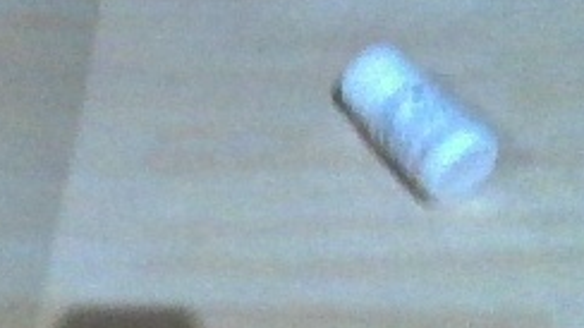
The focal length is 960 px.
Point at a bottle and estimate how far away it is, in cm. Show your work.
Position in the image: (420, 120)
Opposite edges: (351, 59), (480, 188)
Span in pixels = sqrt((480 - 351)**2 + (188 - 59)**2) = 182 px
Physical span ~ 6.8 cm
Distance from the camera = focal length * physical span / span in pixels = 960 * 6.8 / 182 = 35.9 cm
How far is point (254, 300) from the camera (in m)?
0.32
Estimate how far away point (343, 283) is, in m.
0.32
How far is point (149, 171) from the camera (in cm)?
36.1
